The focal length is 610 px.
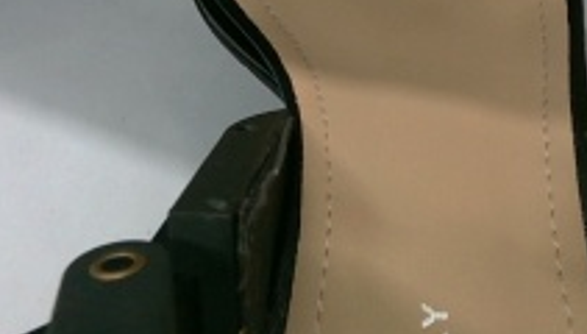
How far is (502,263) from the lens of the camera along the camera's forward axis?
3.11 inches

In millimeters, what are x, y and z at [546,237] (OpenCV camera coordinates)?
(35, 10, 80)

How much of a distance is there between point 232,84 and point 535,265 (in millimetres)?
100

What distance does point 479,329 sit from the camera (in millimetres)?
75

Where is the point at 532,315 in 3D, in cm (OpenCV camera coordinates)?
(3.0, 1.9, 7.5)

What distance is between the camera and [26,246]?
0.157 metres

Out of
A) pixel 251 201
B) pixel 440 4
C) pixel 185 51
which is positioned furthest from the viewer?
pixel 185 51

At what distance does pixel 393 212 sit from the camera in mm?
84

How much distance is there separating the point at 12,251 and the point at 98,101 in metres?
0.041

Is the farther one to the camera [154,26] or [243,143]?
[154,26]

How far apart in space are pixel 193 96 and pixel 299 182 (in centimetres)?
7.7

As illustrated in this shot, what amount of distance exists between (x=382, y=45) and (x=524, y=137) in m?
0.027

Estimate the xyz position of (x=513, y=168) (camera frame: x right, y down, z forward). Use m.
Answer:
(0.032, 0.000, 0.085)

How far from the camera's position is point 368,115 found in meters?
0.092

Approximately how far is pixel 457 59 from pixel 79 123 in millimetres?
107

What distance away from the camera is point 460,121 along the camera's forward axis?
0.089 metres

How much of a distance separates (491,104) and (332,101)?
0.025m

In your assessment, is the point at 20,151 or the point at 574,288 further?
the point at 20,151

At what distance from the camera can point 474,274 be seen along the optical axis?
79mm

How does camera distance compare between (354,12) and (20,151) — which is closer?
(354,12)

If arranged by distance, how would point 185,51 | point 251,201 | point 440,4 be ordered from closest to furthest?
1. point 251,201
2. point 440,4
3. point 185,51

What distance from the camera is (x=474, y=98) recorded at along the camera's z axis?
3.57 inches

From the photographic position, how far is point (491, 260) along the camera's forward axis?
0.260ft
